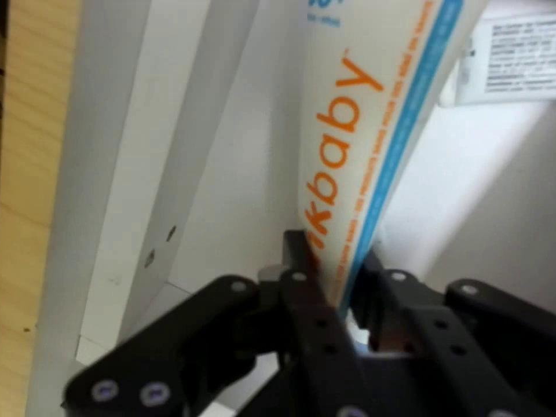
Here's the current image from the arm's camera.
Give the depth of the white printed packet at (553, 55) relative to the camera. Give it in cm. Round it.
Somewhere near 14 centimeters.
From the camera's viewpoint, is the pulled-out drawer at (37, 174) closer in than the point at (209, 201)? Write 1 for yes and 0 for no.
1
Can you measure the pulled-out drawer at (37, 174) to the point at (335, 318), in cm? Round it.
Estimated: 8 centimeters.
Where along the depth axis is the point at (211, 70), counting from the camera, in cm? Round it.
Approximately 14 centimeters.
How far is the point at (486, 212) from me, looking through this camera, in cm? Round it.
Somewhere near 17 centimeters.
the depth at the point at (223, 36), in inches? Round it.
The depth is 5 inches.
